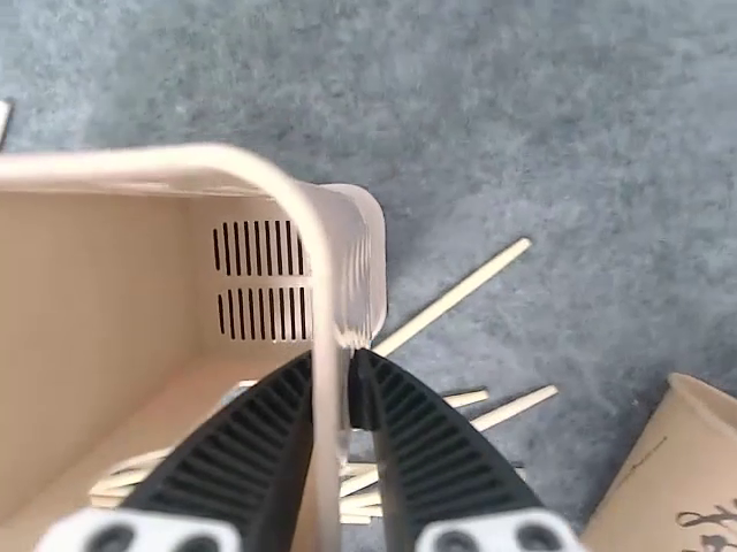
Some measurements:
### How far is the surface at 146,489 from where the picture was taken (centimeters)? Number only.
8.1

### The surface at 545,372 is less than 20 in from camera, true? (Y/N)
Y

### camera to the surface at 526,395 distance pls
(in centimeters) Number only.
23.2

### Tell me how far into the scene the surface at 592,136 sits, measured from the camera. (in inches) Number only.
8.4

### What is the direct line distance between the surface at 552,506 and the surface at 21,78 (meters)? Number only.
0.306

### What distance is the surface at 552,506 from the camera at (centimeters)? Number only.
23.9

